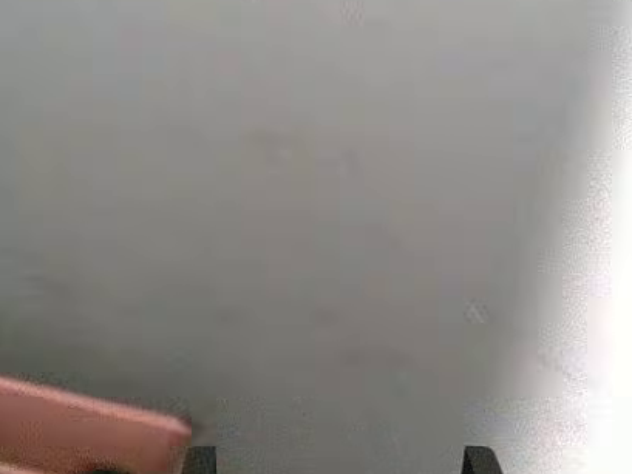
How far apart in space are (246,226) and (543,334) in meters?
0.192

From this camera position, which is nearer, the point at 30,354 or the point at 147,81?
the point at 147,81

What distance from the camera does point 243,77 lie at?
13.77 inches

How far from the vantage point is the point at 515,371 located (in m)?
0.374

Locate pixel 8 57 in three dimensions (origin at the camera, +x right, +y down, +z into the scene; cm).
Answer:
(-18.5, -10.8, 36.9)

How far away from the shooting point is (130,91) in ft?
1.192

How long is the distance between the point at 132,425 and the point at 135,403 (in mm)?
103

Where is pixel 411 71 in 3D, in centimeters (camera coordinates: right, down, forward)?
(5.2, -8.9, 33.4)

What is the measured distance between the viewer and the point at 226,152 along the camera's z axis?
36.4 cm

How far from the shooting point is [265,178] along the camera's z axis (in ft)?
1.196

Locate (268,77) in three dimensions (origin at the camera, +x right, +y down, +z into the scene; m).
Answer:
(-0.027, -0.089, 0.347)

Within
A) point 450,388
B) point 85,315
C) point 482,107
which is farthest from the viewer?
point 85,315

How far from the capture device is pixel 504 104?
1.086 feet

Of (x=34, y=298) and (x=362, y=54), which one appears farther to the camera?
(x=34, y=298)

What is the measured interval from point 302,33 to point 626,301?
0.787 ft

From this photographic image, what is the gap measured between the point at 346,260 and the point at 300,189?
0.051 metres

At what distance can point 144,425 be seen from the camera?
327mm

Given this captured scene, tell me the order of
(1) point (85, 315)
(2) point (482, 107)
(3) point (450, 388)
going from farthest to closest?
(1) point (85, 315) > (3) point (450, 388) > (2) point (482, 107)

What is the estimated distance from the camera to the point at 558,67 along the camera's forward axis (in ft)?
1.053

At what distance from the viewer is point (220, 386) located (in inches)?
16.17

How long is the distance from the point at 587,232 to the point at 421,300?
0.102 m

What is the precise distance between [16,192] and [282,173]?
0.178 m

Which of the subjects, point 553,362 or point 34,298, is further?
point 34,298
